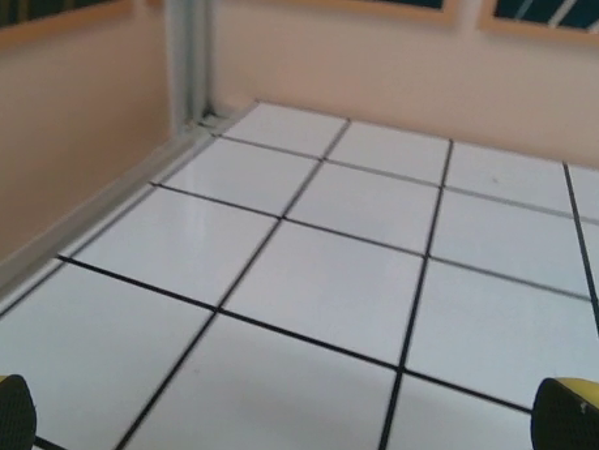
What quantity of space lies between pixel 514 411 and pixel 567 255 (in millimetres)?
151

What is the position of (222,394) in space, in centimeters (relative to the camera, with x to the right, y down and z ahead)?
(-3.5, 7.7, 23.5)

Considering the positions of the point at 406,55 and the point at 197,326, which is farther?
the point at 406,55

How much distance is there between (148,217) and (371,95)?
10.37 inches

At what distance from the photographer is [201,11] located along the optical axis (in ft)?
1.64

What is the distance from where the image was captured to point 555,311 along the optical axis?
306mm

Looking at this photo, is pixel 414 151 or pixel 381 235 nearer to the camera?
pixel 381 235

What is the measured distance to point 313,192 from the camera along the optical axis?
39.5cm

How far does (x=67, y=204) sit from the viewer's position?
0.41 metres

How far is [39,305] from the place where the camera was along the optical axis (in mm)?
270

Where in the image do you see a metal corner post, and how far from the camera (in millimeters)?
(188, 16), 493 millimeters

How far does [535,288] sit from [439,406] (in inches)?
4.75

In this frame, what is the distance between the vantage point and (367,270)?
321mm

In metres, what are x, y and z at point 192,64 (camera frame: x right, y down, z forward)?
(-0.110, -0.165, 0.522)

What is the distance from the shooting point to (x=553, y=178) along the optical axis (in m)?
0.45

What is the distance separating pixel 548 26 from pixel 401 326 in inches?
12.03

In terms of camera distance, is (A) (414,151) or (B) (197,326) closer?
(B) (197,326)

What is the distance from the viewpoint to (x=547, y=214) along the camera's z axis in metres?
0.40
